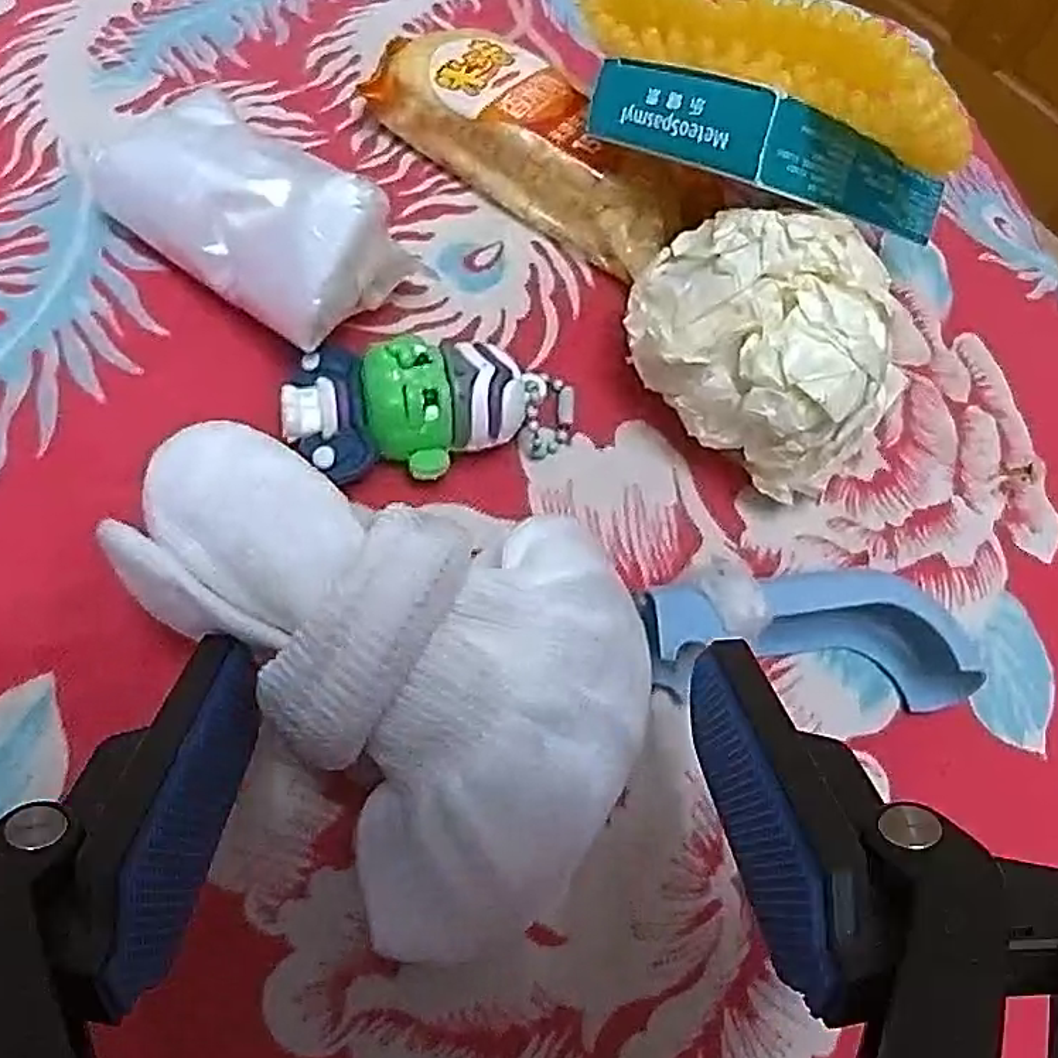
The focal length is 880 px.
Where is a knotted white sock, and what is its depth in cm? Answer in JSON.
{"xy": [444, 662], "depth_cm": 11.2}
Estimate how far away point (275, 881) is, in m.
0.12
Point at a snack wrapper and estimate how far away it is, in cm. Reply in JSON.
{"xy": [531, 137], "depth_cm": 19.8}
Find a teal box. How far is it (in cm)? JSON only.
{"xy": [763, 146], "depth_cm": 15.5}
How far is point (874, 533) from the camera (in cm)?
18.0
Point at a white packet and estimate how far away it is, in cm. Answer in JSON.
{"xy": [246, 218], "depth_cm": 15.6}
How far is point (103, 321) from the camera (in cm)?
17.0
